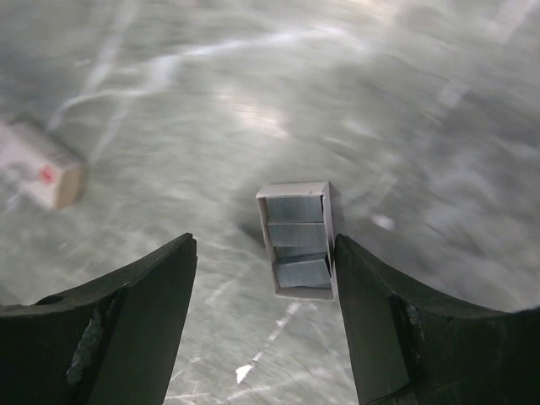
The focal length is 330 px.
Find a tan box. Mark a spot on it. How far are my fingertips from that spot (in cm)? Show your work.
Where the fingertips would meet: pixel (264, 242), depth ≈ 14.9 cm
Tan box: pixel (42, 168), depth ≈ 17.9 cm
Ahead = object depth − fingertip depth = 17.9 − 14.9 = 3.0 cm
Right of the fingertips ≈ -12.2 cm
Down from the fingertips ≈ -3.6 cm
Distance = √(ahead² + right² + down²) = √(3.0² + (-12.2)² + (-3.6)²) = 13.1 cm
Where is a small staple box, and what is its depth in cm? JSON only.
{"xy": [295, 211], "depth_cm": 14.8}
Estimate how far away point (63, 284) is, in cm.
24.3
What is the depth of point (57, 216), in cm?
21.6
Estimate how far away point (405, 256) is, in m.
0.148
